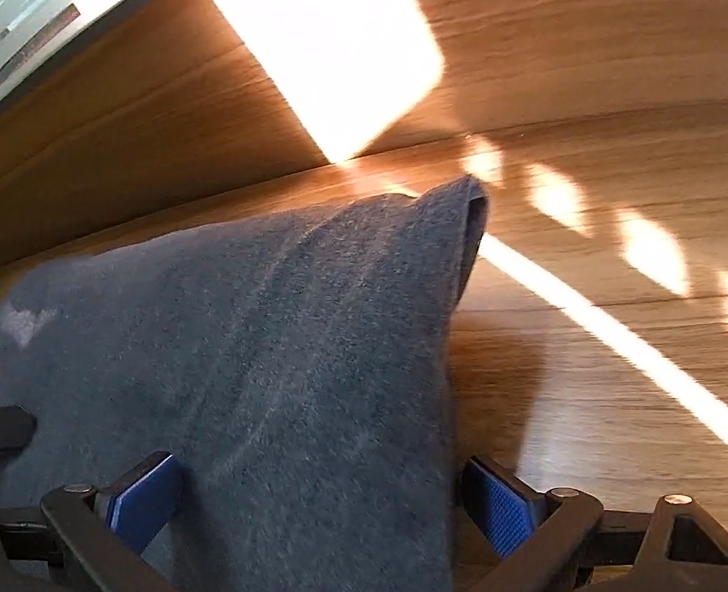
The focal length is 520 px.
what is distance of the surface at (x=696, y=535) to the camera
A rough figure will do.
7 cm
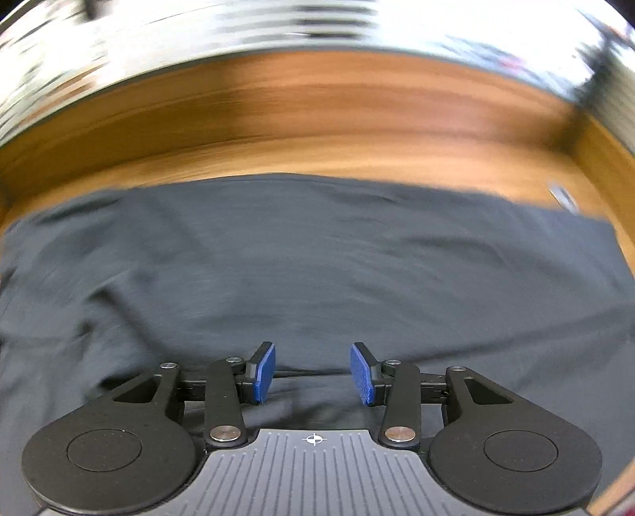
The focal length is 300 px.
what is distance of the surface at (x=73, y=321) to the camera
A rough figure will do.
20 cm
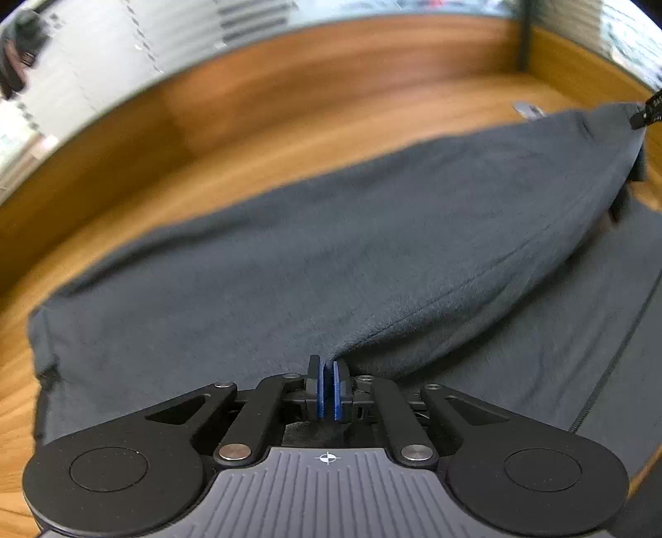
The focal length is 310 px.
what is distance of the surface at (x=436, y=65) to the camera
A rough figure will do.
39 cm
